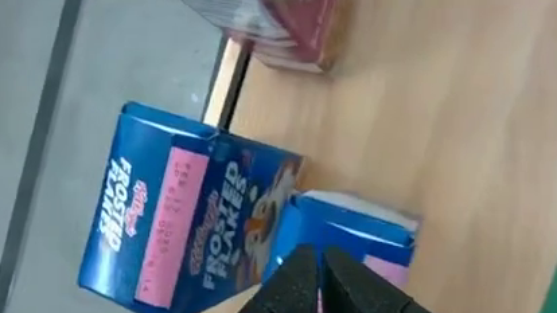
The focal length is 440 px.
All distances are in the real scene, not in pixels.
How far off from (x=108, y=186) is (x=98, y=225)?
0.57 inches

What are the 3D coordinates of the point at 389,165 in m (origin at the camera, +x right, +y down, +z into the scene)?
(0.061, 0.005, 0.242)

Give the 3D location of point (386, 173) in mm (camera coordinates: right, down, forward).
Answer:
(60, 10, 242)

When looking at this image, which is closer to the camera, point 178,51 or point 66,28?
point 178,51

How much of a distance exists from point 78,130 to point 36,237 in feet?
1.291

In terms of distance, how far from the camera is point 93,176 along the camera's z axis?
138.5cm

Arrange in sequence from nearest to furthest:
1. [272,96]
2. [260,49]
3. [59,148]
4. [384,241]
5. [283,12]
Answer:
[384,241] → [283,12] → [260,49] → [272,96] → [59,148]

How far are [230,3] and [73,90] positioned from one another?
56.72 inches

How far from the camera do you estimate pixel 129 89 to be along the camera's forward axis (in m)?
1.361

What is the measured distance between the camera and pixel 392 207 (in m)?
0.239

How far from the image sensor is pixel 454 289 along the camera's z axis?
0.738ft

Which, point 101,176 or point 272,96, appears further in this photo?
point 101,176

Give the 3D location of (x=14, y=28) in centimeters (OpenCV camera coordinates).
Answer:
(-92.3, -44.5, 154.0)

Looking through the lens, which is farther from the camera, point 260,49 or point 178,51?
point 178,51

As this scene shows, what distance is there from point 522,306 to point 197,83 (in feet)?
3.809

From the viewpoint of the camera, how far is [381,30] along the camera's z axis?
0.819 feet

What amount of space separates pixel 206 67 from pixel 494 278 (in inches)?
45.12

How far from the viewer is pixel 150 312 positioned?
0.144 m

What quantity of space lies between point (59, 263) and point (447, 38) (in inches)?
58.39

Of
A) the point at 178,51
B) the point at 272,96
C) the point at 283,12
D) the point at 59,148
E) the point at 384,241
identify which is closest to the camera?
the point at 384,241

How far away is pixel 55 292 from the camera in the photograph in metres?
1.405

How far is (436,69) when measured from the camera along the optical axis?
0.238 meters

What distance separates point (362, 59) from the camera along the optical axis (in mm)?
252
